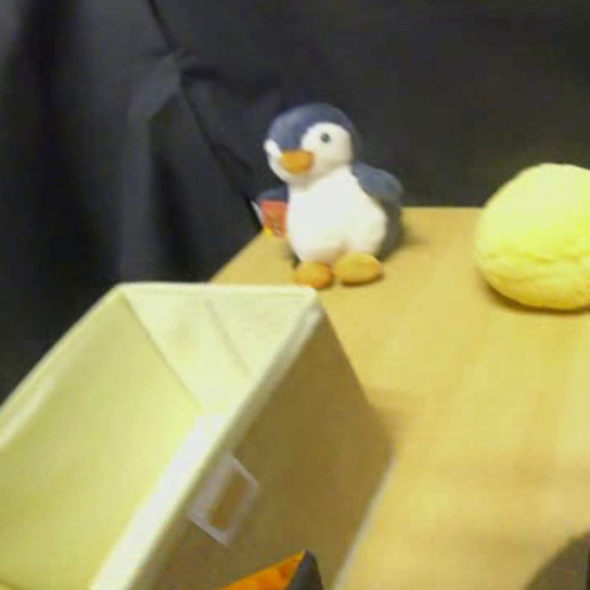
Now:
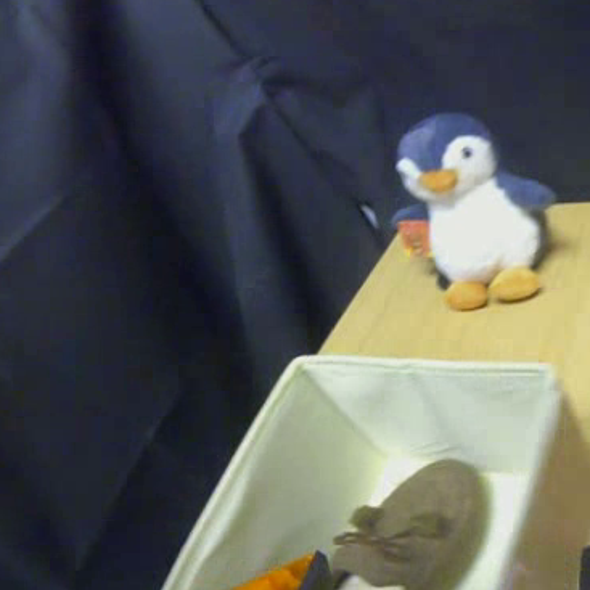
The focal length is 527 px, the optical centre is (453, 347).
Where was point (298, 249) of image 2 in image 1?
[184, 235]
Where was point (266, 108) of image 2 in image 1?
[179, 97]
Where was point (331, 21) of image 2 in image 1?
[253, 21]
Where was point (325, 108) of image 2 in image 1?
[233, 103]
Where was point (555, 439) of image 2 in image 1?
[297, 360]
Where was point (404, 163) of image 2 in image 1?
[269, 143]
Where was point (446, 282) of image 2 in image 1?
[297, 262]
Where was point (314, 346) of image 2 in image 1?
hidden
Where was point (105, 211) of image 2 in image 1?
[15, 172]
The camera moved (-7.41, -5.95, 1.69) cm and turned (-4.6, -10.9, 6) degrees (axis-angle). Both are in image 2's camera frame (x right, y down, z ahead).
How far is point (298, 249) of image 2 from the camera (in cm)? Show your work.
Same point in image 1: (184, 235)
Lens distortion: too large to triangulate
Estimated depth ≈ 89.9 cm
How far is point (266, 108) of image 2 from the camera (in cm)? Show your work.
Same point in image 1: (179, 97)
Lens distortion: too large to triangulate
Estimated depth ≈ 74.2 cm
